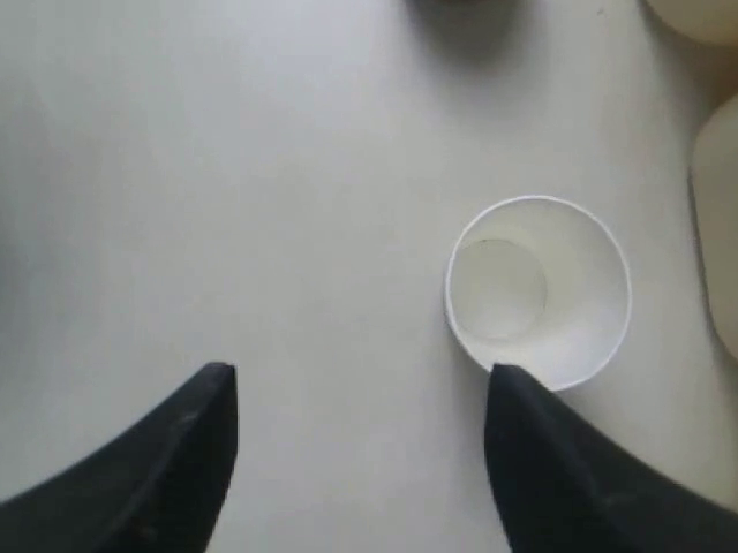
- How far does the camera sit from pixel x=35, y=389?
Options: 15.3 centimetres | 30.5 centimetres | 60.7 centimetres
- 30.5 centimetres
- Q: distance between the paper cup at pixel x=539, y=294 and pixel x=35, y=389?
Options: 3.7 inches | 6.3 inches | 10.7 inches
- 10.7 inches
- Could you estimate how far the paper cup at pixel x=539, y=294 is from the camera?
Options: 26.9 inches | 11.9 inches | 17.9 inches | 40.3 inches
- 11.9 inches
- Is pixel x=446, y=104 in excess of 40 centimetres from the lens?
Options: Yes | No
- No
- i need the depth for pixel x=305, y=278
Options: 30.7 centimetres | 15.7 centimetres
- 30.7 centimetres
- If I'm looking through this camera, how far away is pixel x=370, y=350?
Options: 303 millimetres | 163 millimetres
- 303 millimetres
